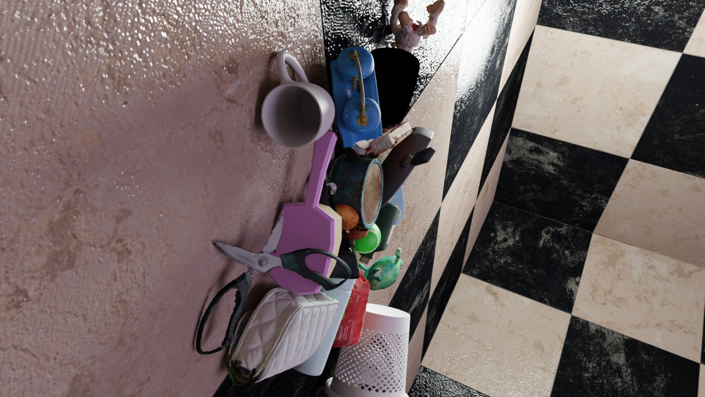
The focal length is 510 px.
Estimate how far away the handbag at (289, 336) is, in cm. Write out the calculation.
Opposite edges: (295, 293), (243, 385)
Physical size across the line of sight ≈ 15.8 cm
Size in the image = √((295 - 243)² + (385 - 293)²) = 106 px
Depth = focal length · physical size / size in the image = 510 · 15.8 / 106 = 76.0 cm
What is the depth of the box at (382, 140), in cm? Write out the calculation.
Opposite edges: (356, 153), (412, 129)
Physical size across the line of sight ≈ 10.1 cm
Size in the image = √((412 - 356)² + (153 - 129)²) = 61 px
Depth = focal length · physical size / size in the image = 510 · 10.1 / 61 = 84.4 cm
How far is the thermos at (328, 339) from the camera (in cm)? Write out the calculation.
Opposite edges: (348, 279), (312, 375)
Physical size across the line of sight ≈ 18.5 cm
Size in the image = √((348 - 312)² + (375 - 279)²) = 103 px
Depth = focal length · physical size / size in the image = 510 · 18.5 / 103 = 91.6 cm
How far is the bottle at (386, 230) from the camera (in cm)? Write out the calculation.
Opposite edges: (394, 204), (367, 263)
Physical size across the line of sight ≈ 13.2 cm
Size in the image = √((394 - 367)² + (263 - 204)²) = 65 px
Depth = focal length · physical size / size in the image = 510 · 13.2 / 65 = 103.6 cm
